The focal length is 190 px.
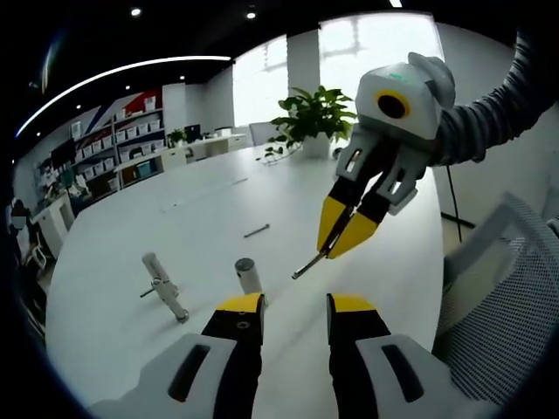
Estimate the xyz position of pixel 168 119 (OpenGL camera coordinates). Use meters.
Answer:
(-3.408, 2.623, -3.791)

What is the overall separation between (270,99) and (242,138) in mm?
996

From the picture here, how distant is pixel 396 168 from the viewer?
0.458 feet

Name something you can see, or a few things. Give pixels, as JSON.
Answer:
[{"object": "cotter pin", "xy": [308, 265]}]

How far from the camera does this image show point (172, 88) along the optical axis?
140.86 inches

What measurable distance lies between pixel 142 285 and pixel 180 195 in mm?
377

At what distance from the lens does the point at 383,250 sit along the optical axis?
0.862 feet

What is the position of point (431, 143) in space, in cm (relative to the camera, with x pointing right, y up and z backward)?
(11.6, 5.8, -11.2)

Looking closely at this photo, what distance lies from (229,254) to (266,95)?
3862 millimetres

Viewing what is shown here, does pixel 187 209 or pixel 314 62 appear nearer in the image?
pixel 187 209

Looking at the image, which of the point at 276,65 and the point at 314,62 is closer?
the point at 314,62

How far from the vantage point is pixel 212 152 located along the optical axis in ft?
11.670

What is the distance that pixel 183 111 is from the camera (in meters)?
4.103

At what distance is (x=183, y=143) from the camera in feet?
9.103

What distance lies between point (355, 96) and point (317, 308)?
2.772 meters

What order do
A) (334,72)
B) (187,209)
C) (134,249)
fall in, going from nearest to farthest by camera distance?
(134,249) < (187,209) < (334,72)

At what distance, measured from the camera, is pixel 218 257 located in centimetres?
26.2

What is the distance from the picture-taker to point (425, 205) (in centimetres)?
39.4
